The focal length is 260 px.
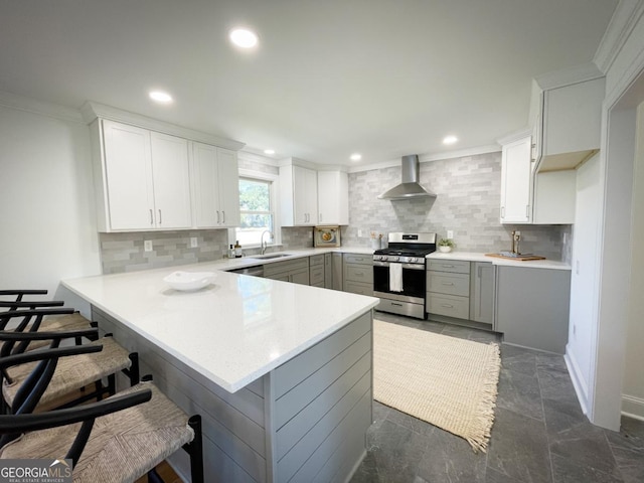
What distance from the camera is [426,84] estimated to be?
1996 mm

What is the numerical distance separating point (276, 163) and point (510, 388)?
400 cm

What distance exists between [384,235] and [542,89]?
2912 mm

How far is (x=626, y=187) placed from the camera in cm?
158

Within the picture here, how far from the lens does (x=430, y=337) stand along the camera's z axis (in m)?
3.10

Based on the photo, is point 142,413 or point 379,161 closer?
point 142,413

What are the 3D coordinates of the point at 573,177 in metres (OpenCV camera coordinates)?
(2.37, -0.60, 2.50)

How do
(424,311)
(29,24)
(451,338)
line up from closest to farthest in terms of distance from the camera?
(29,24), (451,338), (424,311)

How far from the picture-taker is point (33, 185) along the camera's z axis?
219cm

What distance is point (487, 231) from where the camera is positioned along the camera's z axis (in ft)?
12.1

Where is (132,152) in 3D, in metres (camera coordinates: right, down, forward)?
(-1.76, -0.83, 2.46)

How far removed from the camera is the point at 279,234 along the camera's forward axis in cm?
446

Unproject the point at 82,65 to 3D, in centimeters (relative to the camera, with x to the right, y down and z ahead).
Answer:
(-153, -112, 169)

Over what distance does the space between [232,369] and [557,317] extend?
323 cm

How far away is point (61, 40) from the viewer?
4.77 feet

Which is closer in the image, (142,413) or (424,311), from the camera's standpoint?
(142,413)

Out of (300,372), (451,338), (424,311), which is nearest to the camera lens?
(300,372)

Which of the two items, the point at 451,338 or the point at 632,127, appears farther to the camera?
the point at 451,338

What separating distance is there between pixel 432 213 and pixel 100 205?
13.5ft

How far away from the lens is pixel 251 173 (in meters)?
3.95

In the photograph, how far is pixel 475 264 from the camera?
3.27 m

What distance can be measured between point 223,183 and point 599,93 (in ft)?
11.1

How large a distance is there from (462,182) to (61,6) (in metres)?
4.20
